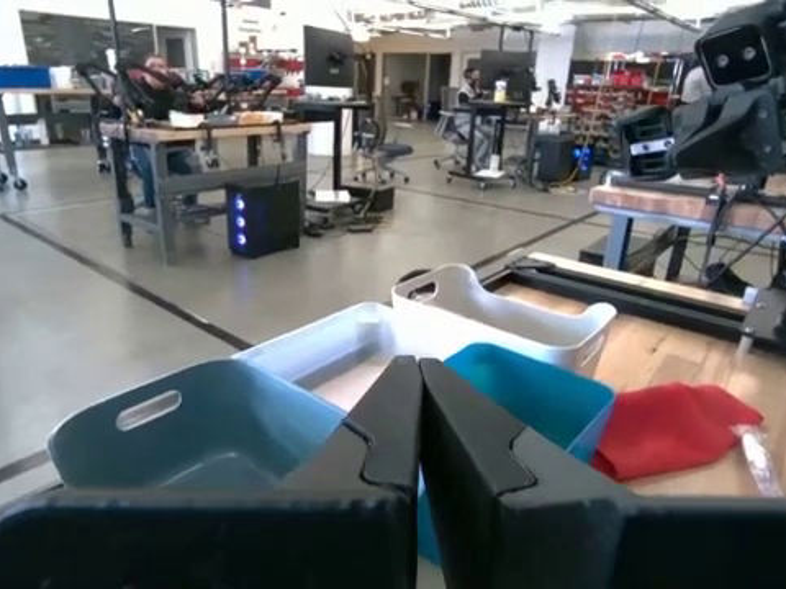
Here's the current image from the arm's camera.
Prompt: Between the red cloth near (668, 434) and the image centre, which has the smaller pixel x-coordinate, the object or the centre?
Response: the centre

Prompt: Suppose two copies of the red cloth near (668, 434) slid sideways at the same speed in opposite directions. Which way, left or right, is the one that exits the photo last going?
Response: left

Prompt: If the photo were flipped vertically, which side would the grey bin near (218, 427) be on, left or right?
Response: left

